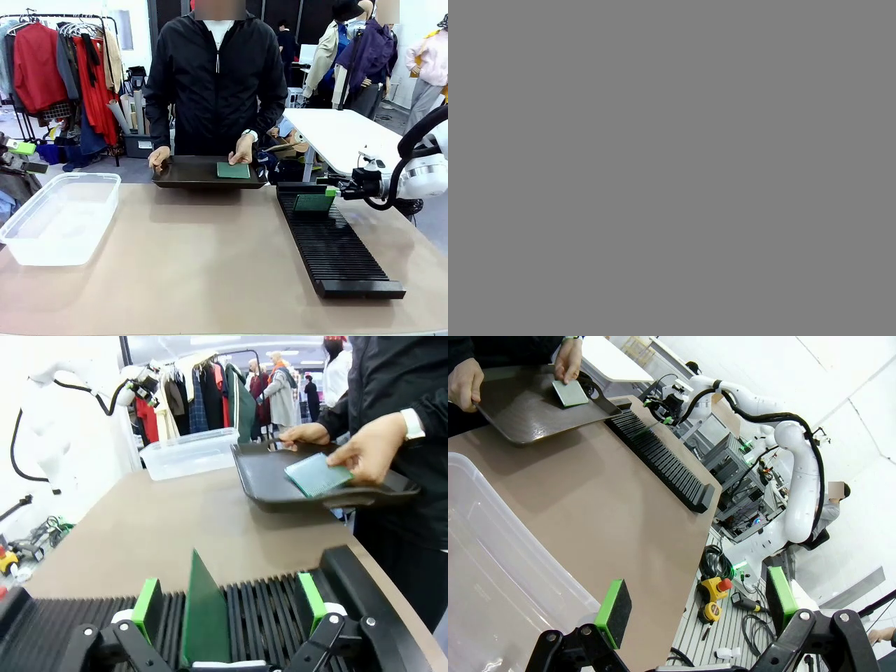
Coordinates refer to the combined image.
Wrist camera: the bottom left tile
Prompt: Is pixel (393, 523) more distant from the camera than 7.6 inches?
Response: yes

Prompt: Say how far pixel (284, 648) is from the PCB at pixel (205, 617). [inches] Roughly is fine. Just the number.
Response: 3

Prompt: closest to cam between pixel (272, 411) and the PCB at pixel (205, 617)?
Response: PCB at pixel (205, 617)

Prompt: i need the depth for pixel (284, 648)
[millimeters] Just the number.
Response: 195

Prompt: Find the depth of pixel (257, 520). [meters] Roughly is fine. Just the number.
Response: 0.44

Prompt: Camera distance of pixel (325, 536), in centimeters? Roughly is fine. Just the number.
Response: 35

